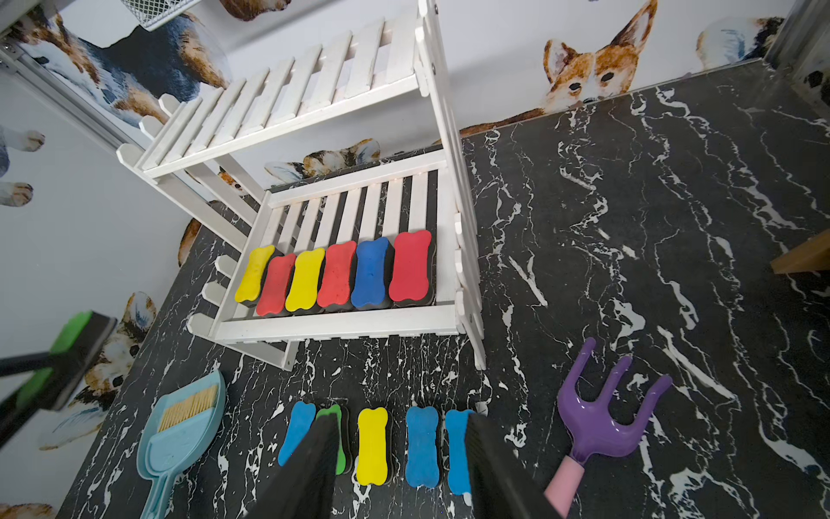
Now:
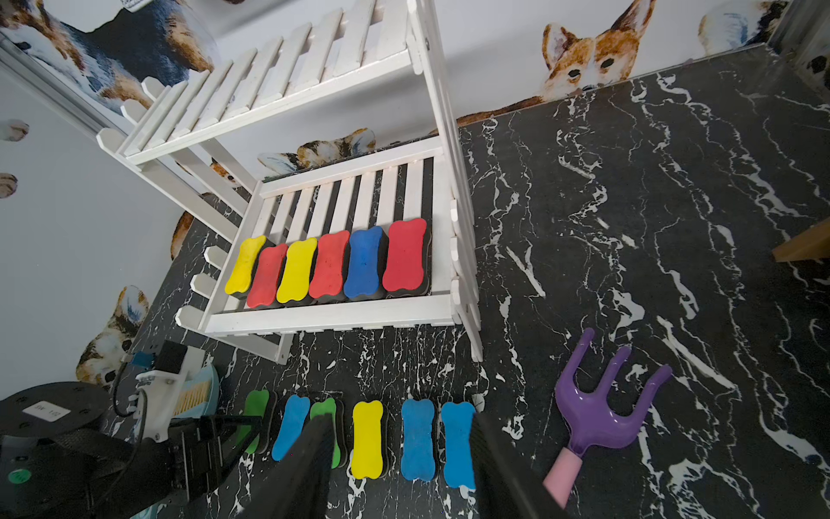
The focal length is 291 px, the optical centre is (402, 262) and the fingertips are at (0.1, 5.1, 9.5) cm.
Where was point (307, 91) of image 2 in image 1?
[319, 111]
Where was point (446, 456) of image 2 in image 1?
[450, 463]
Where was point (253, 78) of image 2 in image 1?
[266, 97]
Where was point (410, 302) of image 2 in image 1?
[415, 312]
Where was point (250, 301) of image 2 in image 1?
[260, 309]
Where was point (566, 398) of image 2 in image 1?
[568, 406]
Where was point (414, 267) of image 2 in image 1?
[419, 278]
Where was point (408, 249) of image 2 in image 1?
[414, 260]
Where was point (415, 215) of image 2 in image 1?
[420, 227]
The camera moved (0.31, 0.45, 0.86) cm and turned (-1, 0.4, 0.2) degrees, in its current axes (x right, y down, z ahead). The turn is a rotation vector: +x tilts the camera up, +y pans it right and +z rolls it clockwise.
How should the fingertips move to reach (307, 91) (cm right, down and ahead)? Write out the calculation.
In image 1: (319, 111)
Lens distortion: small
Without the rotation = (319, 111) rotated by (1, -0.4, -0.2) degrees = (315, 104)
Disparity in y = 104 - 91 = 13 px
Pixels from centre = 104 - 262 = -158 px
Depth = (focal length * move down - pixels from centre * move ahead) / disparity = (291 * 0.45 - (-158) * 0.86) / 13 = (130.95 - (-135.88)) / 13 = 266.83 / 13 = 20.5 cm
Right of the camera: about -6.7 cm
Down from the camera: about -11.3 cm
Offset = (right, down, depth) - fingertips = (-6.7, -11.3, 20.5) - (0.1, 5.1, 9.5) = (-6.8, -16.4, 11.0) cm
Would the fingertips close on that exact spot? no
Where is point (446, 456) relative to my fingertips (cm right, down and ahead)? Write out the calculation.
In image 1: (450, 463)
Lens distortion: small
Without the rotation = (450, 463) rotated by (1, -0.4, -0.2) degrees = (448, 455)
Disparity in x = 448 - 446 = 2 px, too small to triangulate
Depth by eye: about 29.4 cm
Right of the camera: about 4.5 cm
Down from the camera: about 18.2 cm
Offset = (right, down, depth) - fingertips = (4.5, 18.2, 29.4) - (0.1, 5.1, 9.5) = (4.4, 13.1, 19.9) cm
Would the fingertips close on that exact spot? no
